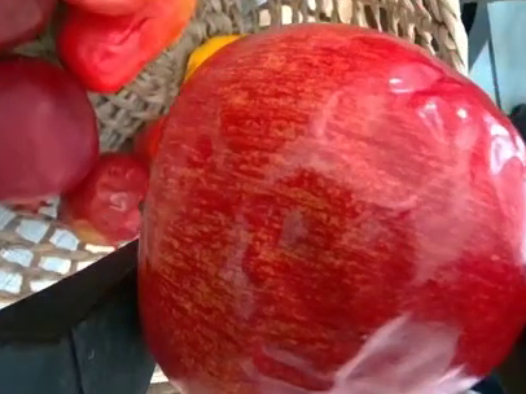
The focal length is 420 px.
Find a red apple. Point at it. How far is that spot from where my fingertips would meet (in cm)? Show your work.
Where the fingertips would meet: at (322, 237), depth: about 10.9 cm
Red apple: at (342, 208), depth: about 6.0 cm
Forward = object depth - fingertip depth = 6.0 - 10.9 = -4.9 cm
Right of the fingertips: about -0.2 cm
Down from the fingertips: about -1.2 cm
Straight-line distance = sqrt(forward^2 + right^2 + down^2) = sqrt((-4.9)^2 + (-0.2)^2 + (-1.2)^2) = 5.0 cm
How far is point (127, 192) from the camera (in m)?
0.268
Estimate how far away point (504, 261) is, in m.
0.066
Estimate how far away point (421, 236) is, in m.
0.061
